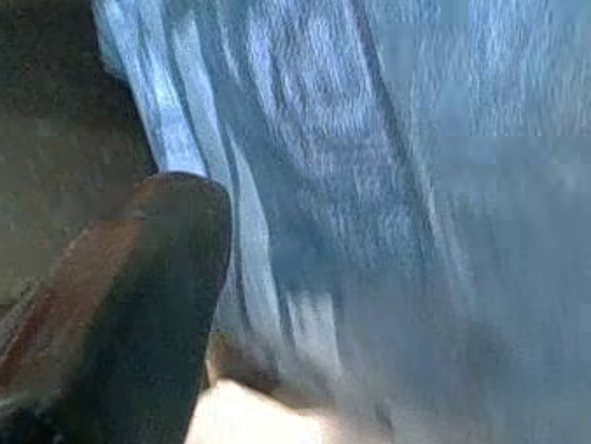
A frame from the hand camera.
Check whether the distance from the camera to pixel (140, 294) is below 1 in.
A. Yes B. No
B. No
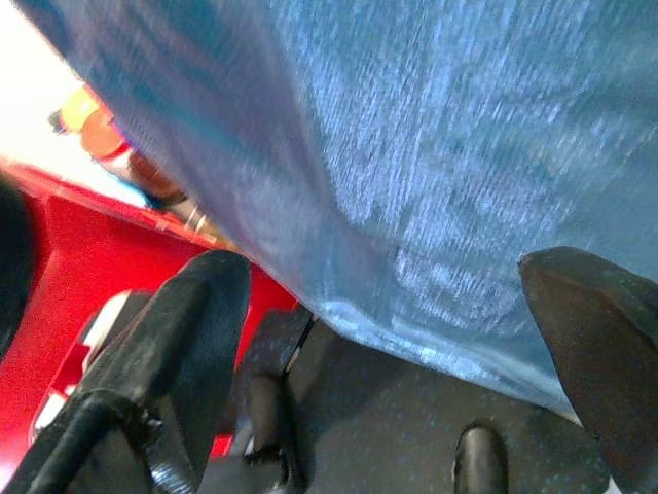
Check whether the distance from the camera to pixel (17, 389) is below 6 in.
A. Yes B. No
B. No
